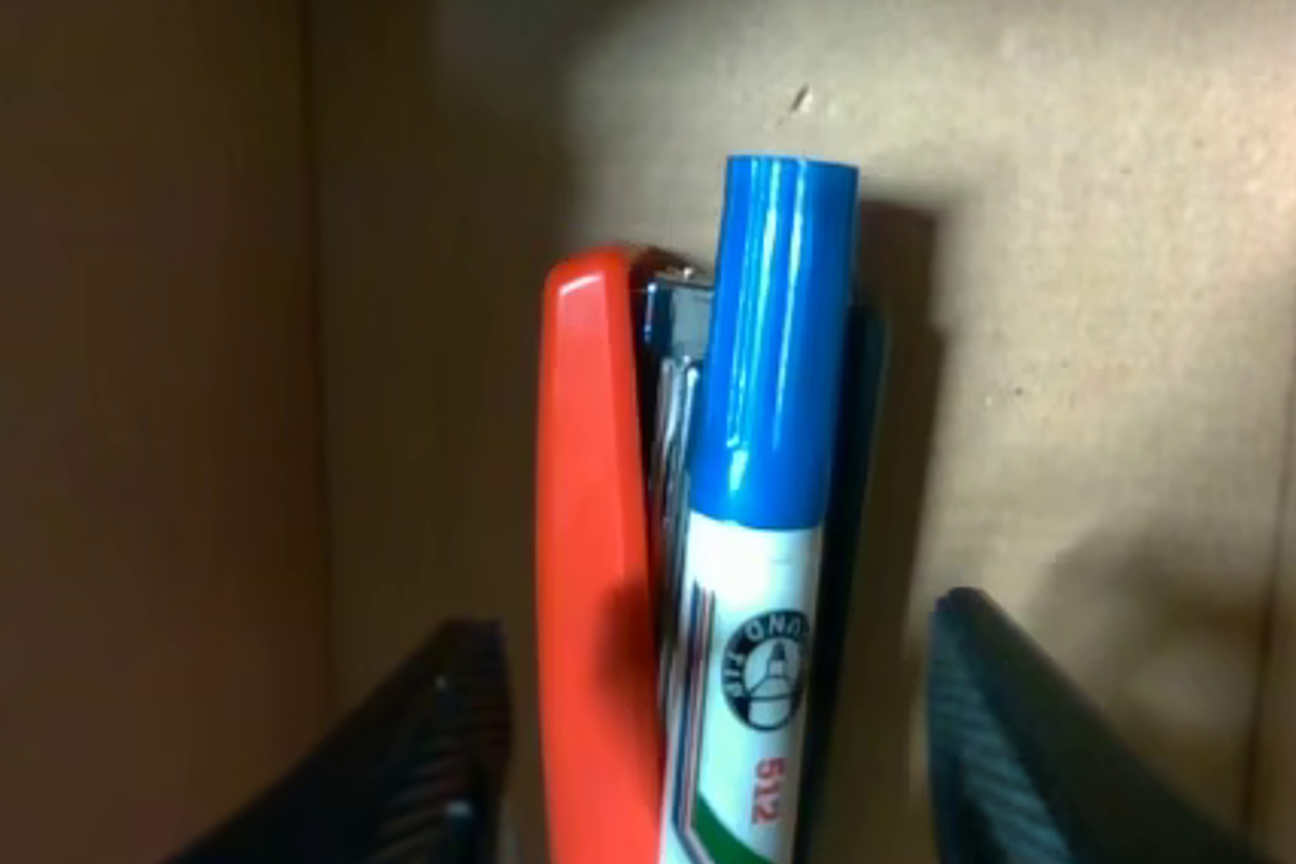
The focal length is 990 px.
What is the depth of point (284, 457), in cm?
13.4
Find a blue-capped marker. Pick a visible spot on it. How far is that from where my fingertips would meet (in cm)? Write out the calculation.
Where the fingertips would meet: pixel (704, 690), depth ≈ 9.5 cm
Blue-capped marker: pixel (771, 372), depth ≈ 10.1 cm
Forward = object depth - fingertip depth = 10.1 - 9.5 = 0.6 cm
Right of the fingertips ≈ 0.7 cm
Down from the fingertips ≈ -3.0 cm
Straight-line distance = sqrt(forward^2 + right^2 + down^2) = sqrt(0.6^2 + 0.7^2 + (-3.0)^2) = 3.1 cm
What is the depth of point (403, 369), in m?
0.14
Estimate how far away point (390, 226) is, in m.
0.14
